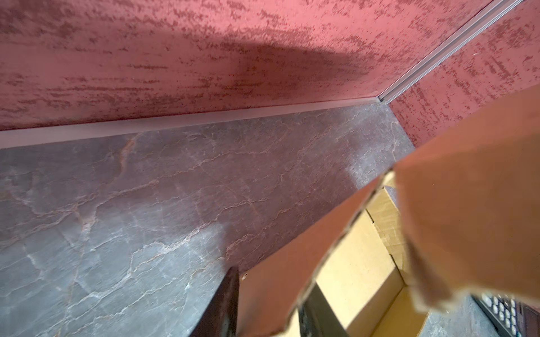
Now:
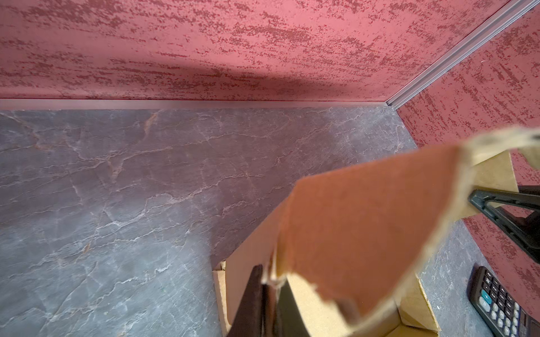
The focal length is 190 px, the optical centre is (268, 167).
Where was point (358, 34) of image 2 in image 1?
[361, 31]
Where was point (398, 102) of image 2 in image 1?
[389, 96]
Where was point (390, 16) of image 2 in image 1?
[396, 11]
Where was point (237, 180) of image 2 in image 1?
[239, 210]
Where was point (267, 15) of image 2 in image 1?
[266, 14]
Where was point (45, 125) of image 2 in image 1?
out of view
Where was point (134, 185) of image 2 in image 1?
[114, 238]
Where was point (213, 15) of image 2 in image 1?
[200, 17]
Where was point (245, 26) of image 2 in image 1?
[239, 28]
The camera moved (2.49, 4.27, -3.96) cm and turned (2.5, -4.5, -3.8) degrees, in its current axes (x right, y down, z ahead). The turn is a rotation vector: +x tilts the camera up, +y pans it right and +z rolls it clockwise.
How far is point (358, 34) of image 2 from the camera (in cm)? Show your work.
In image 1: (361, 31)
Lens distortion: small, but non-square pixels can throw off triangulation
Depth by eye ≈ 33.3 cm
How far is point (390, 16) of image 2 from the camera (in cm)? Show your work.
In image 1: (396, 11)
Lens distortion: small, but non-square pixels can throw off triangulation
Depth by eye ≈ 32.4 cm
